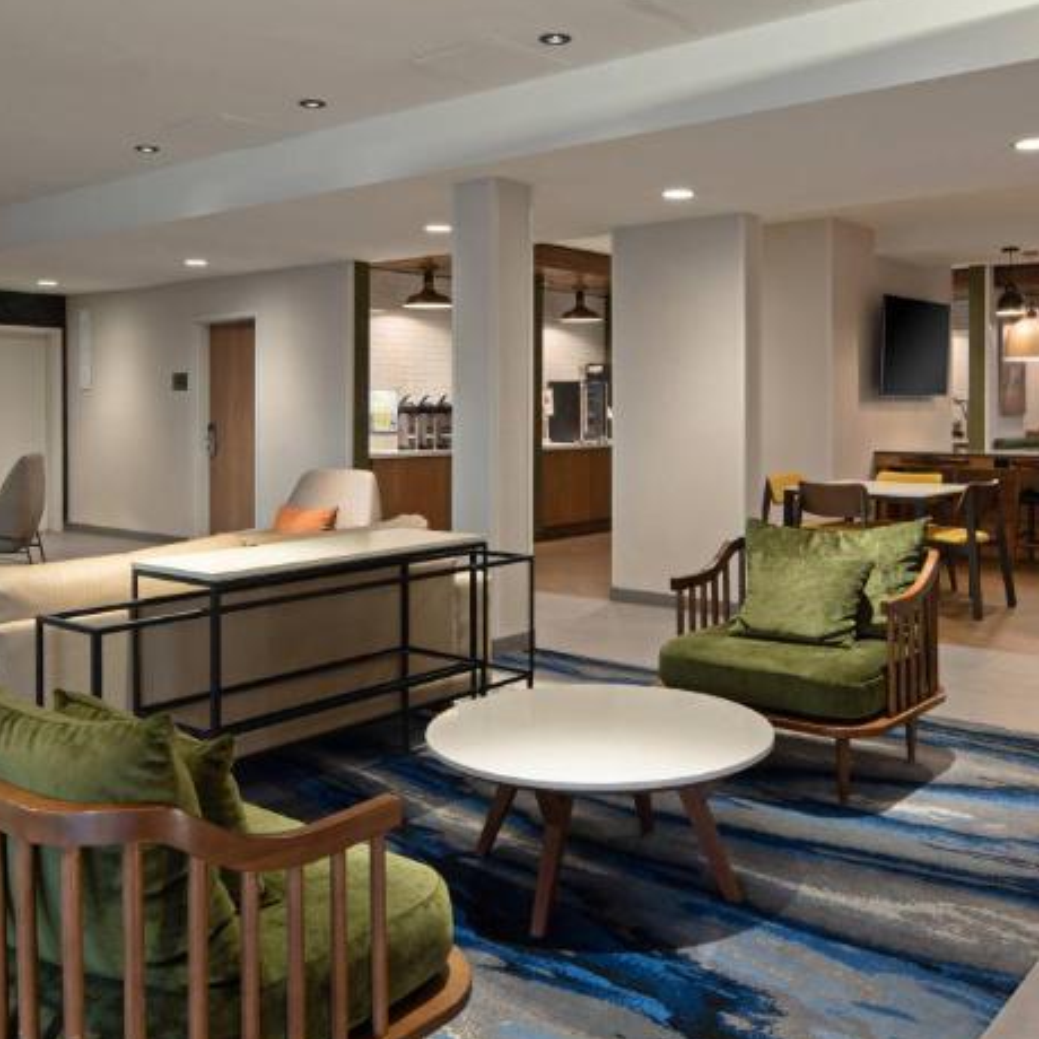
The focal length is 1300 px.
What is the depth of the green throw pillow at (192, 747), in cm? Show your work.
Edges: (63, 691), (245, 828)
Physical size ≈ 33.0 cm
Apparent size = √((245 - 63)² + (828 - 691)²) = 228 px
Depth = focal length × physical size / apparent size = 1300 × 33.0 / 228 = 188.2 cm
